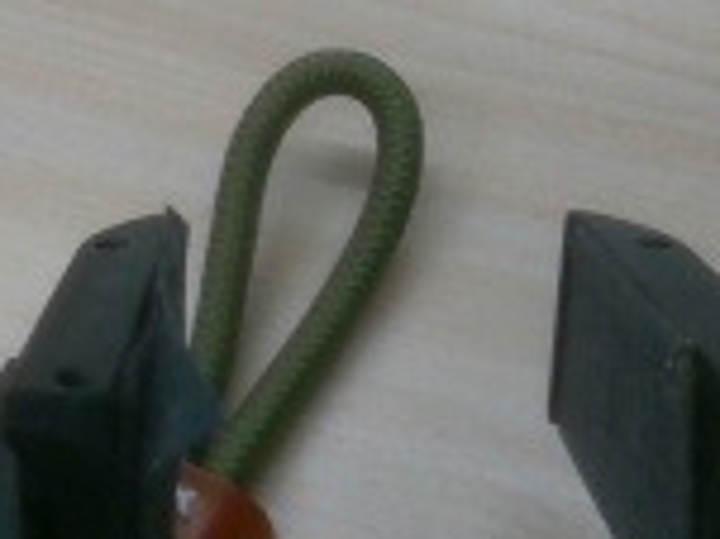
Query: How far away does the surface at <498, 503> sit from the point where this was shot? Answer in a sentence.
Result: The camera is separated from the surface at <498, 503> by 14.3 cm.
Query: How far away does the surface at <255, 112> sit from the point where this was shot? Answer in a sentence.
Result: The camera is separated from the surface at <255, 112> by 15.8 cm.
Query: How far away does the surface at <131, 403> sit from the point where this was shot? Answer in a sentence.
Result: The camera is separated from the surface at <131, 403> by 7.7 cm.
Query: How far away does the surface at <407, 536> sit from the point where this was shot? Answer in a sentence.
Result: The camera is separated from the surface at <407, 536> by 14.2 cm.
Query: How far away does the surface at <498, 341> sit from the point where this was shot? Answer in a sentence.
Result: The camera is separated from the surface at <498, 341> by 15.4 cm.
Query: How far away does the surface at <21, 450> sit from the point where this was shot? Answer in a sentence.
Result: The camera is separated from the surface at <21, 450> by 7.0 cm.
